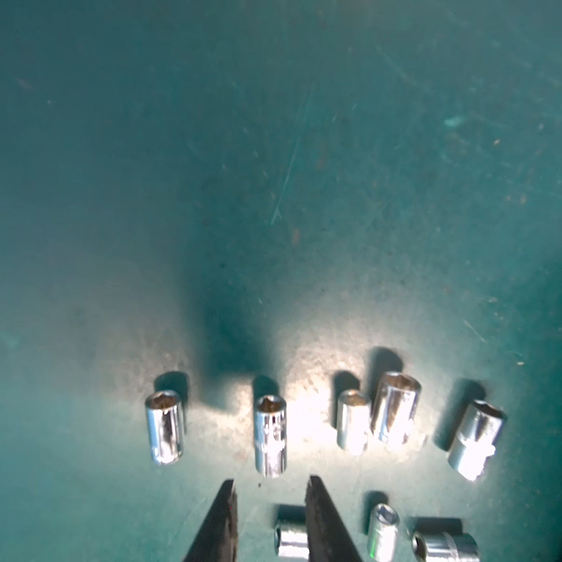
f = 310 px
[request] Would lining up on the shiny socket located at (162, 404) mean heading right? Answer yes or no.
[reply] No
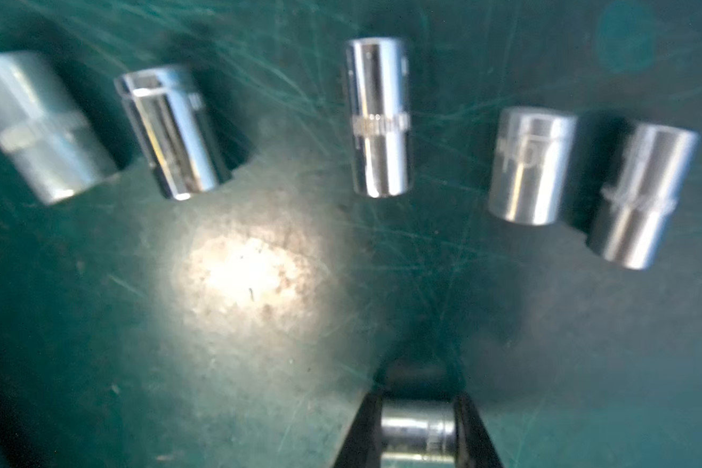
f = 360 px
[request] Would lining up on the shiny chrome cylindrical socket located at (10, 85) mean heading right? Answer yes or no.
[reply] No
